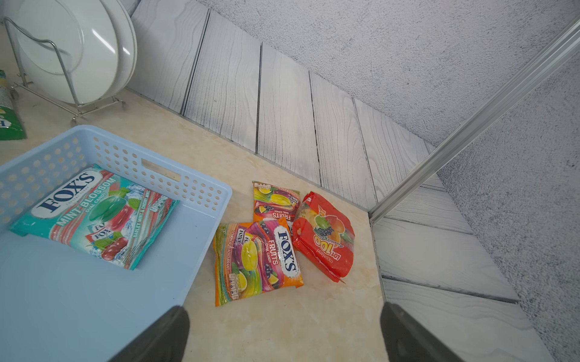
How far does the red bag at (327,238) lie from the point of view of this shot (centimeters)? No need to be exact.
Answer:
42
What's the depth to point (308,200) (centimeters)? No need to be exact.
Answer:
47
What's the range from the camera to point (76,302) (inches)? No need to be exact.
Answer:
10
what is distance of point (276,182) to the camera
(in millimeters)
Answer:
544
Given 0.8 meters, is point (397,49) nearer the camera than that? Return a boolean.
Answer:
True
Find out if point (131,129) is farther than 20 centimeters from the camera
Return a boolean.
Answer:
True
